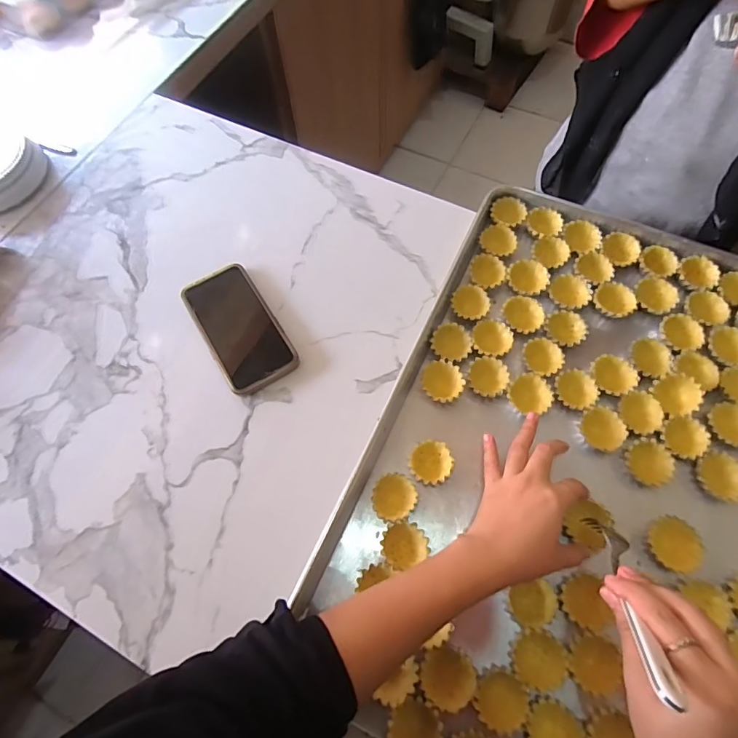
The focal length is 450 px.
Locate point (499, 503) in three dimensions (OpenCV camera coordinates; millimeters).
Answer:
(109, 112, 376)

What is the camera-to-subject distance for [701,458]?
1.426 ft

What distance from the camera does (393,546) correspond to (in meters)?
0.418

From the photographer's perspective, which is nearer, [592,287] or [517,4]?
[592,287]

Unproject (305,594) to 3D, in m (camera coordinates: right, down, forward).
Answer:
(-0.056, 0.200, 0.399)

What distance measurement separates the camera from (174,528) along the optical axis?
0.439m

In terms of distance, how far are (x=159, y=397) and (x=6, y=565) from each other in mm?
205

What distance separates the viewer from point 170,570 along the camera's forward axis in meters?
0.423

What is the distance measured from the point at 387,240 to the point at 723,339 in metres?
0.391

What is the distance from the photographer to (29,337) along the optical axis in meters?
0.522

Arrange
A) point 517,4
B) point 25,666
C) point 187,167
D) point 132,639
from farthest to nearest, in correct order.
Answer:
point 517,4 > point 25,666 > point 187,167 > point 132,639

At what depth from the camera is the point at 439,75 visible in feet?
5.325

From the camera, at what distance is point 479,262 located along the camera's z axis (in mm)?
532

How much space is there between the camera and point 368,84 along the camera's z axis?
1.217 metres

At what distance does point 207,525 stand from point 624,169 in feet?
2.076

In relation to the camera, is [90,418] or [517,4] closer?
[90,418]

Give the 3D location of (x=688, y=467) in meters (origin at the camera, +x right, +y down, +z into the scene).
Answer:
(0.315, 0.097, 0.443)

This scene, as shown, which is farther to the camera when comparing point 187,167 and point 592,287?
point 187,167

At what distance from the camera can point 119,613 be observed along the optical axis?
408 millimetres

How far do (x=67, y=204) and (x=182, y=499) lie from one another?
1.419 feet

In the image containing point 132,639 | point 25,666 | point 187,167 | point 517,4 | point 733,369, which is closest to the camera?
point 132,639

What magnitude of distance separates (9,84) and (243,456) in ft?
2.410

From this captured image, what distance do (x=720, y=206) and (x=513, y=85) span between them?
1489 mm
